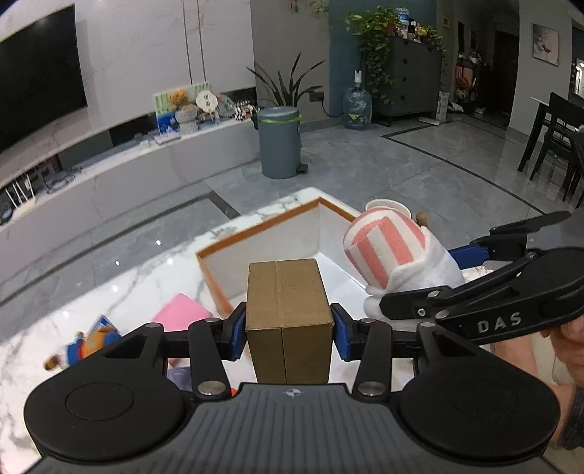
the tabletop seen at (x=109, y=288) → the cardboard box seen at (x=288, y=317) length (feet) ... 1.6
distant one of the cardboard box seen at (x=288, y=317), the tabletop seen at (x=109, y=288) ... tabletop
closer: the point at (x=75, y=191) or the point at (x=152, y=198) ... point at (x=75, y=191)
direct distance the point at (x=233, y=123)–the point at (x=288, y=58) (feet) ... 2.5
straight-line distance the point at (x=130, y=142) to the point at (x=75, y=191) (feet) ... 1.7
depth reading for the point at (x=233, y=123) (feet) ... 5.3
